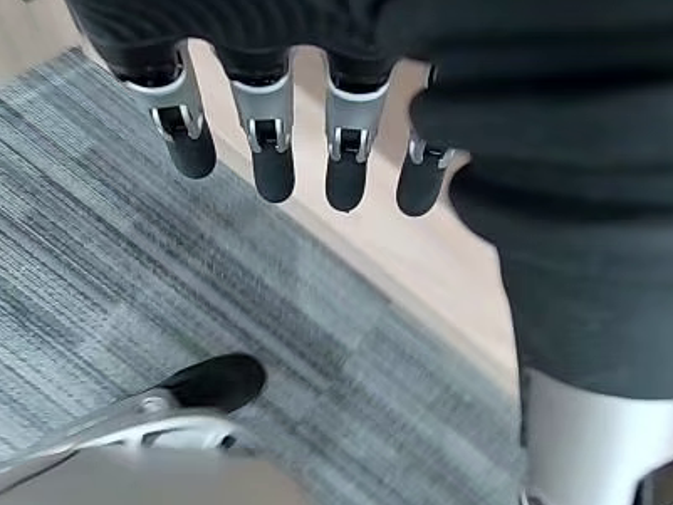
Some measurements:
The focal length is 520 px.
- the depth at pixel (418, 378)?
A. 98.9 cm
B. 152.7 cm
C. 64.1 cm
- C.
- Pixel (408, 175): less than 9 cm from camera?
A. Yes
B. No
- B.
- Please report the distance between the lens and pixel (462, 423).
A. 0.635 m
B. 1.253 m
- A.
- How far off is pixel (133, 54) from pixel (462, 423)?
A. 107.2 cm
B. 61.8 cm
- B.
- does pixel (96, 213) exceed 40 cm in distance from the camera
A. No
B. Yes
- B.
